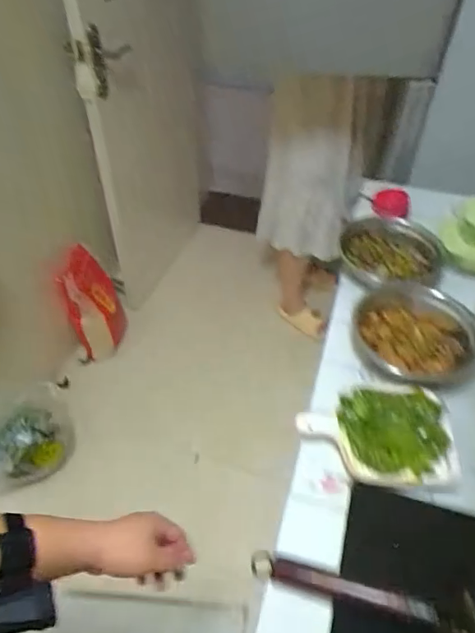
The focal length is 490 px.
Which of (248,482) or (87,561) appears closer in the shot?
(87,561)

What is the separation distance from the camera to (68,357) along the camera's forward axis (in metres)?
1.674

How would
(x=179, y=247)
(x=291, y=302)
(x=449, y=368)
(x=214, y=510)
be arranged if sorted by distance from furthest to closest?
(x=179, y=247) > (x=291, y=302) > (x=214, y=510) > (x=449, y=368)

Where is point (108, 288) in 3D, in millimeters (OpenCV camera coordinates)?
(-439, -93, 1654)

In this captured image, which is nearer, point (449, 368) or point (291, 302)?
point (449, 368)

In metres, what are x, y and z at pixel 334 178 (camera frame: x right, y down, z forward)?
(0.295, -0.421, 1.490)

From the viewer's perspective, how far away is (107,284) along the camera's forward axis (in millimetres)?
1661

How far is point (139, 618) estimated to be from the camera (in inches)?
47.67

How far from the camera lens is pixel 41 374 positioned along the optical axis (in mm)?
1359

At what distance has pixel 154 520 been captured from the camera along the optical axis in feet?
1.816

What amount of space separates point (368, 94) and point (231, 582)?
4.488 ft

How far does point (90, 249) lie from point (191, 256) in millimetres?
623

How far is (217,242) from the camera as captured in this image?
2224 mm

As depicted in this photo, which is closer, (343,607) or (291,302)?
(343,607)

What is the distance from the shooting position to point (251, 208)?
2.113 meters

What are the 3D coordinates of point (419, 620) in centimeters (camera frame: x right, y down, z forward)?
(18.8, 31.3, 50.3)

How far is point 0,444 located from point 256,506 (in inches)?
30.31

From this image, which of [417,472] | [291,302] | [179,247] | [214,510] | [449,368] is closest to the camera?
[417,472]

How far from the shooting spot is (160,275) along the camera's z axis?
227.1cm

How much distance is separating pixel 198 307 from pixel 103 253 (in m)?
0.538

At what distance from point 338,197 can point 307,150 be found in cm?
17.5

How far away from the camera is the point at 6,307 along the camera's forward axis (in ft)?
4.012

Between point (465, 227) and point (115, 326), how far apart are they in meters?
1.168
